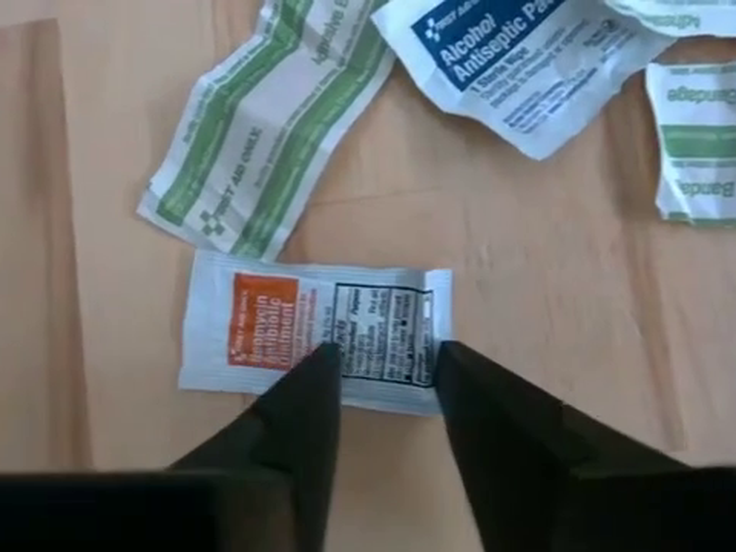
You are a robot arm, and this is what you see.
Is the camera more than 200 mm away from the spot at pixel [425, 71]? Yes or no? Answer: no
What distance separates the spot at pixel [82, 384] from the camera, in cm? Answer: 12.0 cm
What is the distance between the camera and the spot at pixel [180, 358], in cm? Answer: 11.9 cm
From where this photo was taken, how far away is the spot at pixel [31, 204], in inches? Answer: 4.6 in
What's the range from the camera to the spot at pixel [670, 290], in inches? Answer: 4.5 in
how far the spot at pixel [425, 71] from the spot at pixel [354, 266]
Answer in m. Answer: 0.046 m
